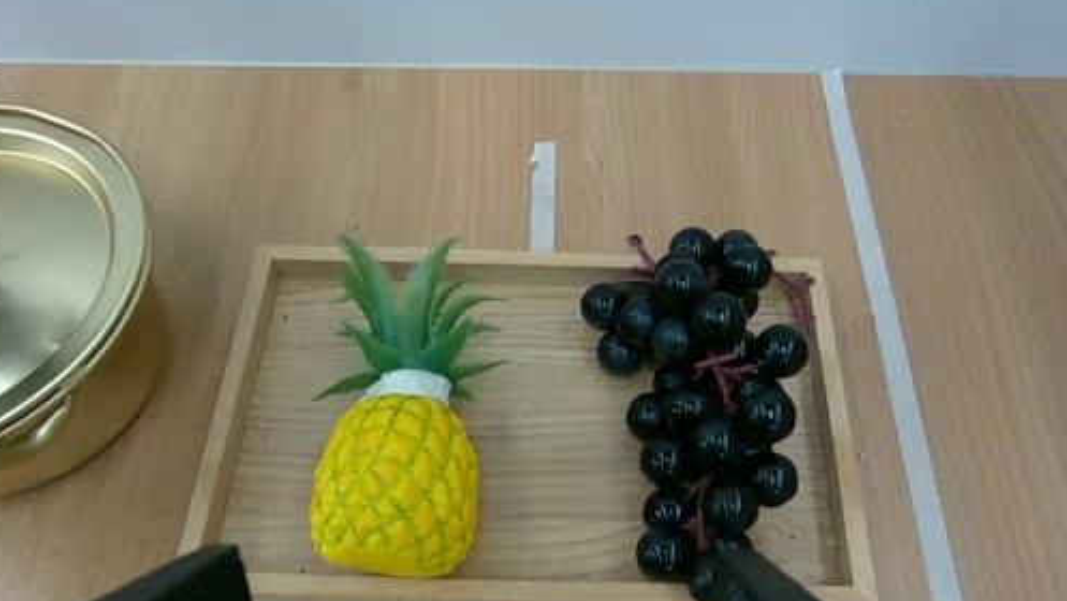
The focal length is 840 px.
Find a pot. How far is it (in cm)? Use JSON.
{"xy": [1, 327], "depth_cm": 30.1}
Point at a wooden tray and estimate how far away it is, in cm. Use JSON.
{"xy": [288, 458], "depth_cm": 34.5}
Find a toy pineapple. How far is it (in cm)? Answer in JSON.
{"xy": [398, 466], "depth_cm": 28.3}
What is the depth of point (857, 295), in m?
0.40
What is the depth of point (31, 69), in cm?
47.1
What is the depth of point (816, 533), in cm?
33.3
